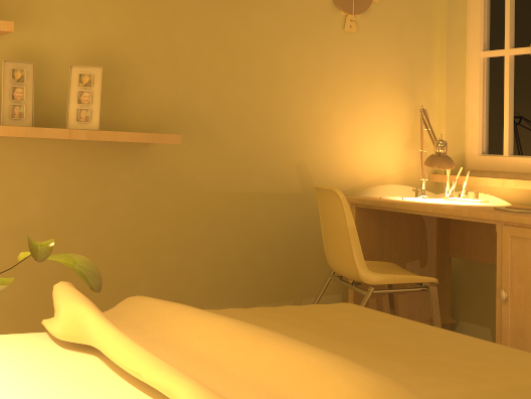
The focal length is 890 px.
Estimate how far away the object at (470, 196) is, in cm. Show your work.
Edges: (443, 199), (490, 203)
Actual span: about 23.6 cm
Span in the image = sqrt((490 - 443)^2 + (203 - 199)^2) = 47 px
Depth = focal length * actual span / span in the image = 890 * 23.6 / 47 = 446.9 cm
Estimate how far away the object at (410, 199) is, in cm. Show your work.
Edges: (381, 198), (448, 202)
Actual span: about 32.4 cm
Span in the image = sqrt((448 - 381)^2 + (202 - 198)^2) = 67 px
Depth = focal length * actual span / span in the image = 890 * 32.4 / 67 = 430.4 cm
